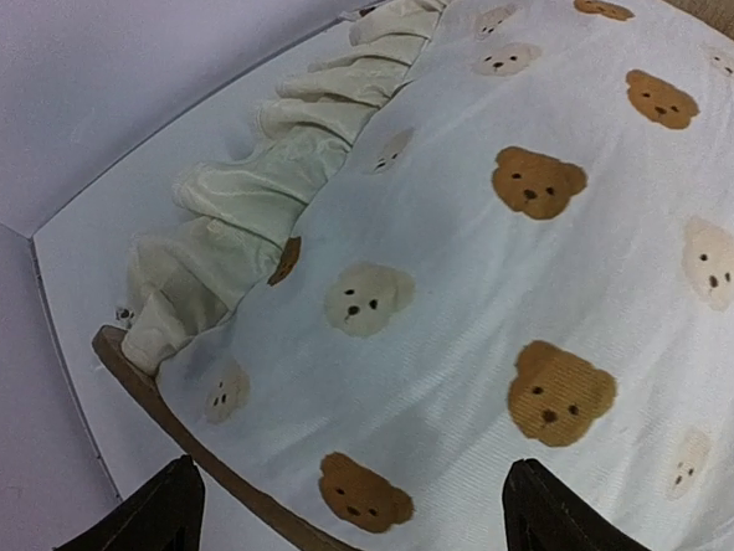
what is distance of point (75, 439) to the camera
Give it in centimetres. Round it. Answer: 35 cm
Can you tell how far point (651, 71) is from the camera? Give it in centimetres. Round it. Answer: 17 cm
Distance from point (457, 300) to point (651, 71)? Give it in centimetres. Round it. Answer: 17 cm
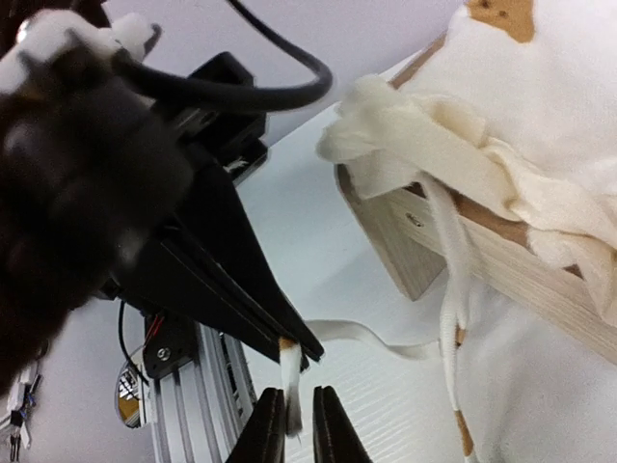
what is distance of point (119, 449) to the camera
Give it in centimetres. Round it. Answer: 27 cm
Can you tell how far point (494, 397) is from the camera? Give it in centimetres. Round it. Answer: 17 cm
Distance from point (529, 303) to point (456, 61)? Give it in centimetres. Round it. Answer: 11 cm
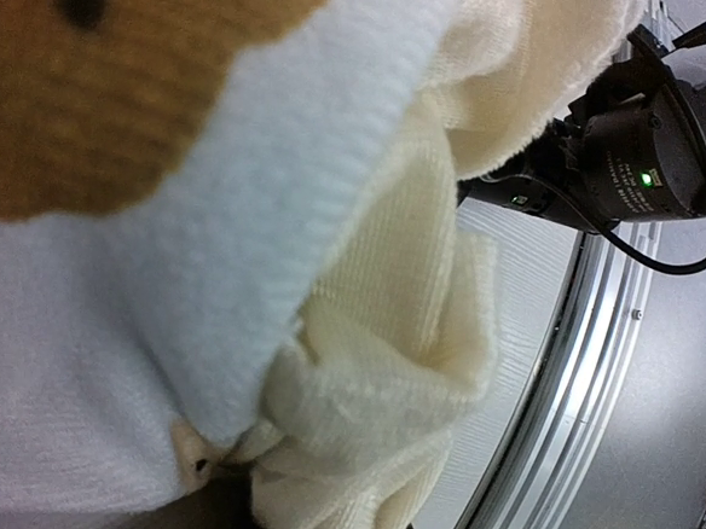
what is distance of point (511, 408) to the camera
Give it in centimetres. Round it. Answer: 33 cm
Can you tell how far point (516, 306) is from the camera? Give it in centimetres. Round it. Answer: 34 cm
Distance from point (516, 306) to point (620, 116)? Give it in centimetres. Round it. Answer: 22 cm
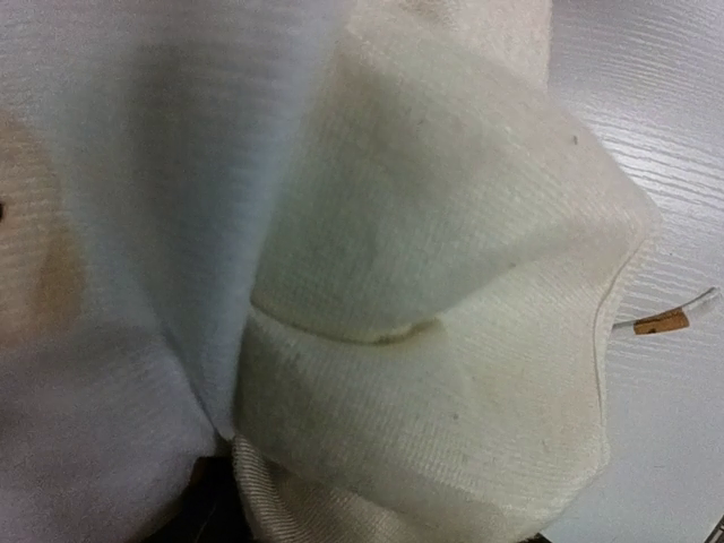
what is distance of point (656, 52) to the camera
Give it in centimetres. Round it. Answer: 12 cm
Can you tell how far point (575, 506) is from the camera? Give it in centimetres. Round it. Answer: 17 cm
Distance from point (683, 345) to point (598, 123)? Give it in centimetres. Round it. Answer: 12 cm
